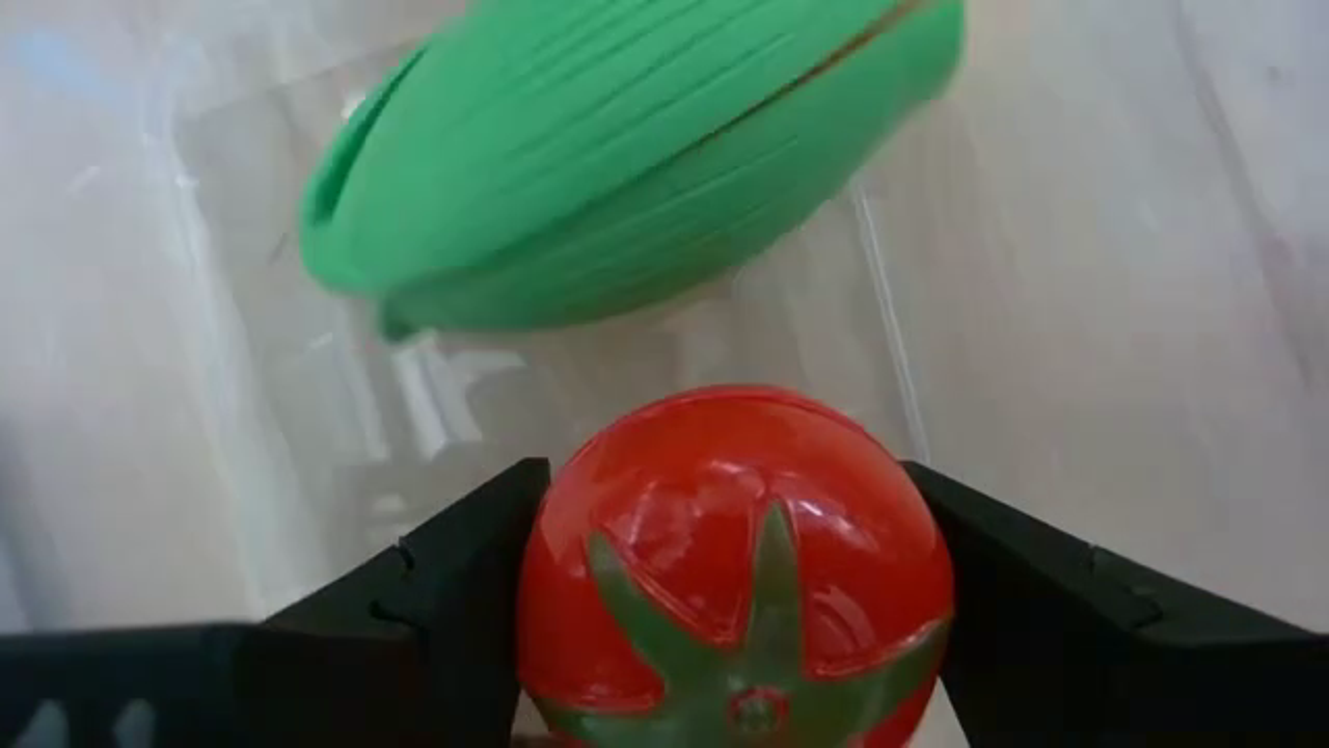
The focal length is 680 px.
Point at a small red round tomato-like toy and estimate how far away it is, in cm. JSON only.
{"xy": [736, 603], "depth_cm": 6.8}
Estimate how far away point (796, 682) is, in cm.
6.8
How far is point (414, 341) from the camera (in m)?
0.124
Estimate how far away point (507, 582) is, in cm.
7.8
